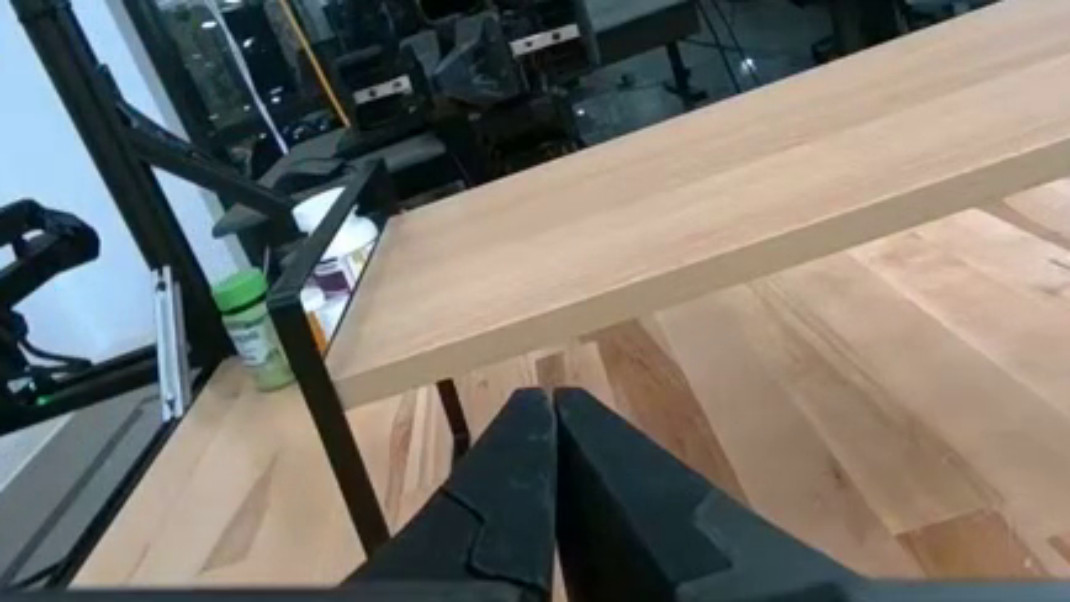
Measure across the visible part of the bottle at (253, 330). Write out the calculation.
True size ≈ 10.0 cm
Edges: (235, 276), (272, 388)
Size in pixels = √((272 − 235)² + (388 − 276)²) = 118 px
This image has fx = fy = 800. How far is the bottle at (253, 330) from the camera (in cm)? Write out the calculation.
Depth = focal length × true size ÷ size in pixels = 800 × 10.0 ÷ 118 = 67.8 cm
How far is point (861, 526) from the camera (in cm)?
31.7
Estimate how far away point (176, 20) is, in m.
3.621
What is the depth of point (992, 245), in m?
0.470
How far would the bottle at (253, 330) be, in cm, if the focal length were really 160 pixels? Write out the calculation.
Depth = focal length × true size ÷ size in pixels = 160 × 10.0 ÷ 118 = 13.6 cm
